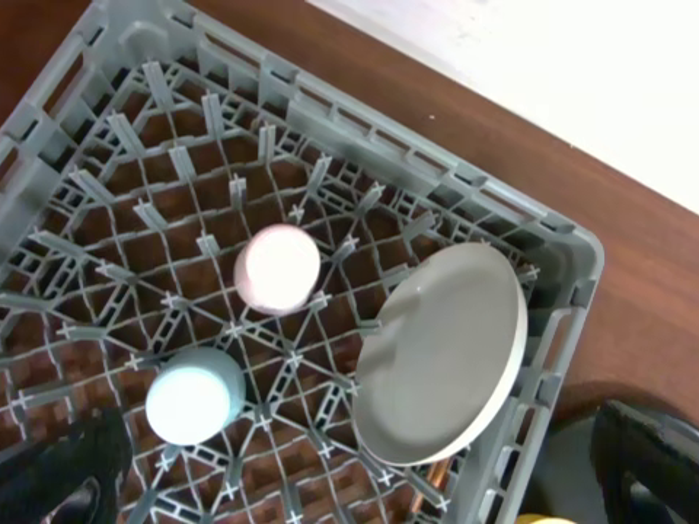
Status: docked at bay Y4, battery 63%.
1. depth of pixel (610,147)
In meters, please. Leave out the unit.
0.533
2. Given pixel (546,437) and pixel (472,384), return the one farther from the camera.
pixel (546,437)
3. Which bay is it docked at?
Bay Y4
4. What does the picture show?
A grey plastic dish rack on a brown wooden surface holds a pale pink cup, a light blue cup and an oval-looking pale dish, with dark gripper fingers at the lower corners.
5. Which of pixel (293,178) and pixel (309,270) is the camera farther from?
pixel (293,178)
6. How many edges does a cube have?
A cube has 12 edges.
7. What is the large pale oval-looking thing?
It is a plate or shallow dish.
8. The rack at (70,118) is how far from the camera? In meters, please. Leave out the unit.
0.412
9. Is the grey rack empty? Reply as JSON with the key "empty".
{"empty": false}
